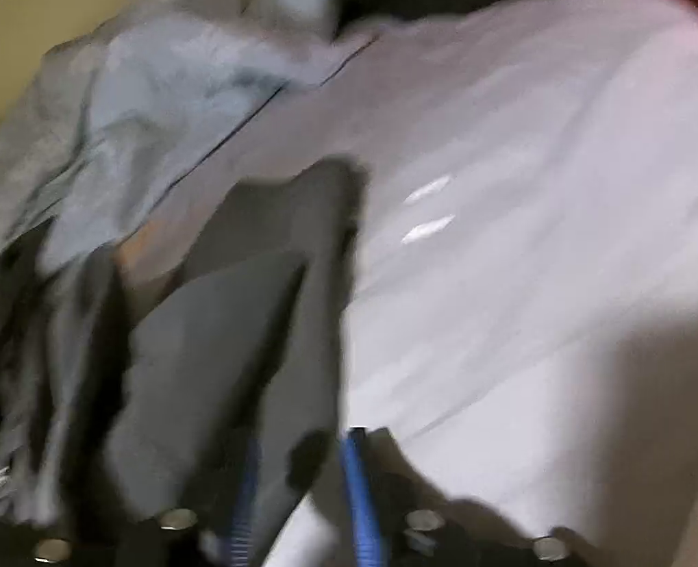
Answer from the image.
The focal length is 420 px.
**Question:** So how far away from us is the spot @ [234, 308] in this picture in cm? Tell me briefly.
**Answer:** I'd say 15.6 cm.

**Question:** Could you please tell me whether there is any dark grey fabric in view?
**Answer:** Yes, there is dark grey fabric on the left side.

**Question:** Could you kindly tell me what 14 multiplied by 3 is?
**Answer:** 14 multiplied by 3 is 42.

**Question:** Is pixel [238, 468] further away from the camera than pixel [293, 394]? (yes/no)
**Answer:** no

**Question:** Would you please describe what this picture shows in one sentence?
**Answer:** A gripper with blue-edged fingers is held over a pale, sheet-like surface, with dark grey fabric on the left and light blue-grey fabric behind it.

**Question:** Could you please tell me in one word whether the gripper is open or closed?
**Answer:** Open

